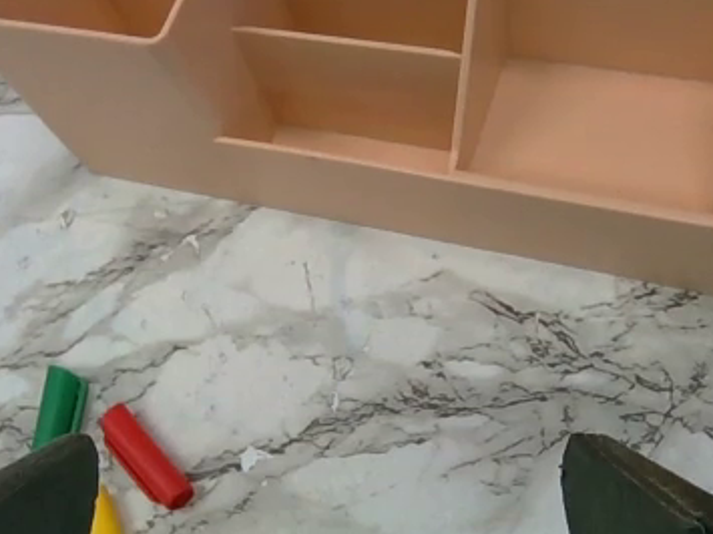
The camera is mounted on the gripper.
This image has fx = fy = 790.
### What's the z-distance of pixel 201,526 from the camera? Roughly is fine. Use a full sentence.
The distance between the lens and pixel 201,526 is 253 mm.

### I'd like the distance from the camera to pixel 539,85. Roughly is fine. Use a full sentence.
Looking through the camera, pixel 539,85 is about 271 mm away.

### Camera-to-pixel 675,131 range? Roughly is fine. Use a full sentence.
The range from the camera to pixel 675,131 is 252 mm.

